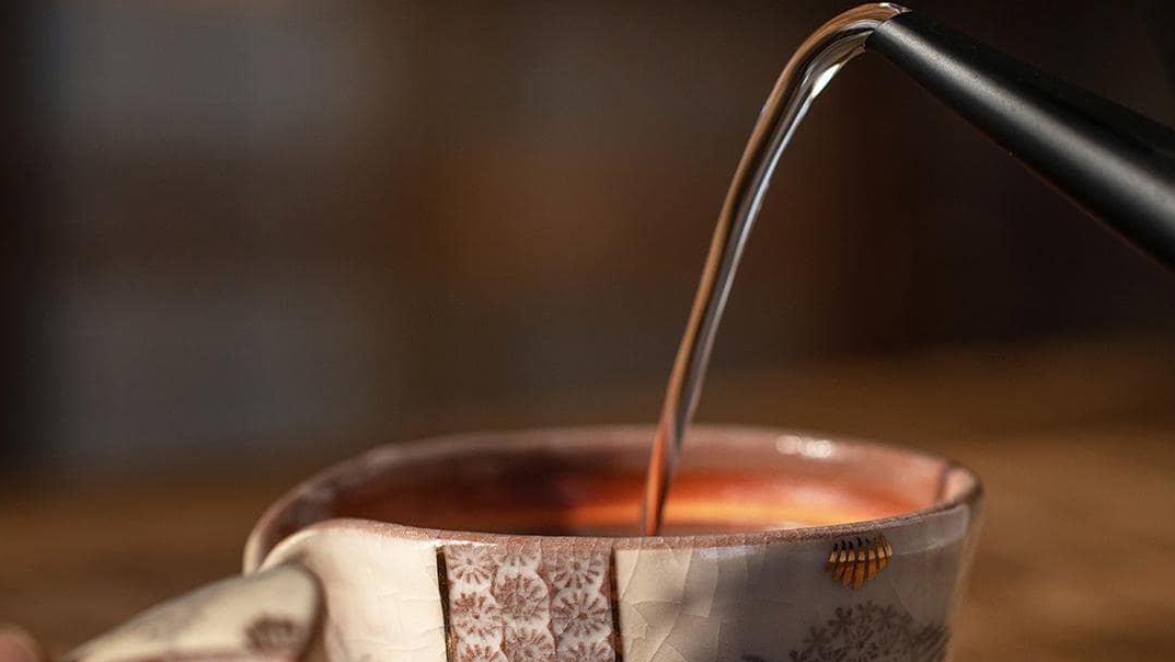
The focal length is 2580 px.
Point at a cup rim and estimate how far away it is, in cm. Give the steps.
Pixel: (614, 441)
Edges: (256, 522), (972, 474)
Apparent span = sqrt((972 - 256)^2 + (522 - 474)^2) = 718 px
True span: about 10.2 cm
Depth = focal length * true span / apparent span = 2580 * 10.2 / 718 = 36.7 cm
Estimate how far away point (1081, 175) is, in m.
0.290
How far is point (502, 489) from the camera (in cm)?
37.9
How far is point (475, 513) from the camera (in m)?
0.376
